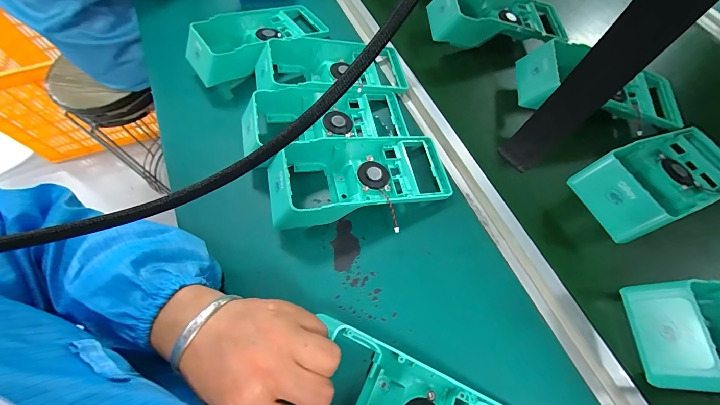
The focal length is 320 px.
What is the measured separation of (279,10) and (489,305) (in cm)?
47.6

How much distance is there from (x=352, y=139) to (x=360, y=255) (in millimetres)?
124

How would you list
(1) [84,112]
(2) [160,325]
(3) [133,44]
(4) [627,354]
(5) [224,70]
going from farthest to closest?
(1) [84,112] → (3) [133,44] → (5) [224,70] → (4) [627,354] → (2) [160,325]

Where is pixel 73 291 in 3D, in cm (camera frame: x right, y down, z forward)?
(-21.0, 6.5, 23.3)

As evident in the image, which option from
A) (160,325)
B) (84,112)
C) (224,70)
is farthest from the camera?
(84,112)

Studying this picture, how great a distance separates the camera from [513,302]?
1.000 feet

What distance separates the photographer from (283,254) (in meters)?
0.335

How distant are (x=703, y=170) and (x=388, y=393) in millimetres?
397

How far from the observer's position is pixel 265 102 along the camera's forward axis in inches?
14.68

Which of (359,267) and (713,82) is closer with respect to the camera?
(359,267)

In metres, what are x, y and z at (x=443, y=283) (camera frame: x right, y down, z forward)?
(0.082, 0.080, 0.312)

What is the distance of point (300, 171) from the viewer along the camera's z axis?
363 millimetres

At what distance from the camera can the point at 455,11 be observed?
0.410 meters

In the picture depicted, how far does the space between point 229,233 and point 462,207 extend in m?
0.256

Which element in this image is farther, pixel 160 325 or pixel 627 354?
pixel 627 354

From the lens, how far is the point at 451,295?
1.012 ft

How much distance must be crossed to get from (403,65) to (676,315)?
38.3cm

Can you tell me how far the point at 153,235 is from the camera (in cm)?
28.0

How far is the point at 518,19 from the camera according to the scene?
0.454 metres

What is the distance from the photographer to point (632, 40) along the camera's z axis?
0.148m

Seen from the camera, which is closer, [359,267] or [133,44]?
[359,267]

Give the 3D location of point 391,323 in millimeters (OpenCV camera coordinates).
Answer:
(29, 113, 298)

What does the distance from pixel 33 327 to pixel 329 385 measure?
179 millimetres
